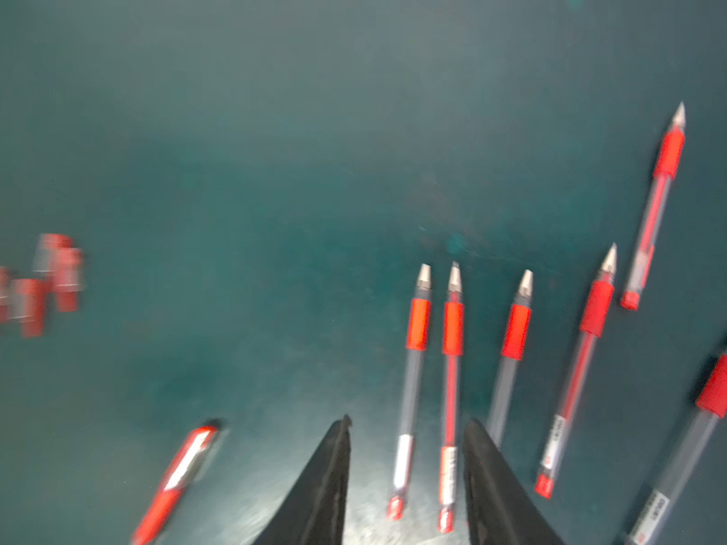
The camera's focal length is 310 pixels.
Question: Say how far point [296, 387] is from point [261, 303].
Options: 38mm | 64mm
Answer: 64mm

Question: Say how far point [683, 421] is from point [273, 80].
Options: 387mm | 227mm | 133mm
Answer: 387mm

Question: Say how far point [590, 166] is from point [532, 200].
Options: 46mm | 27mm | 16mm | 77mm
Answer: 46mm

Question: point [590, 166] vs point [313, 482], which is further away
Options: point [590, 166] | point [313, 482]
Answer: point [590, 166]

